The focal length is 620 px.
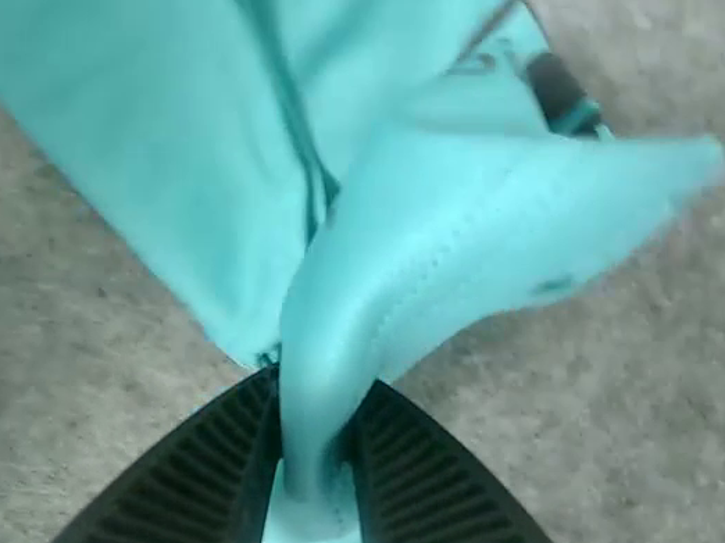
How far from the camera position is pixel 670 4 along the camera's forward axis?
0.625ft

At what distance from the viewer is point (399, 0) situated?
0.612 feet

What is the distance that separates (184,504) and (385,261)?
0.053 meters

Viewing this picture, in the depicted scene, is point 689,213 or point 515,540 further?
point 689,213

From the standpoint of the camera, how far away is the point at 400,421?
0.112m

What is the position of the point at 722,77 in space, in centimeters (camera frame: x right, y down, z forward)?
(11.3, -6.1, 19.8)

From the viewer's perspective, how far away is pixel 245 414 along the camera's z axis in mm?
109

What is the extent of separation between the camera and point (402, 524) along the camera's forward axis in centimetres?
8.7

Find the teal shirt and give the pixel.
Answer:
(364, 152)

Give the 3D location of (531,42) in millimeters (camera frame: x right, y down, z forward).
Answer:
(51, -70, 192)

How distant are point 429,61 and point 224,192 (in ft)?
0.250

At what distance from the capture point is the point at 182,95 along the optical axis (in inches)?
7.40

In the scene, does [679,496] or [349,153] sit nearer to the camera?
[349,153]

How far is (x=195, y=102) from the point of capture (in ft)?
0.621

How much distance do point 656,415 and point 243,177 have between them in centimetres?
17.7

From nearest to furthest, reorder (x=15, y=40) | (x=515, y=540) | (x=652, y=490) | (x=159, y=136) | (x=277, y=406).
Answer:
(x=515, y=540)
(x=277, y=406)
(x=15, y=40)
(x=159, y=136)
(x=652, y=490)

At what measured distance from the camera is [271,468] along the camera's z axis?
0.113 metres

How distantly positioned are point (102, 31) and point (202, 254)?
2.87 inches
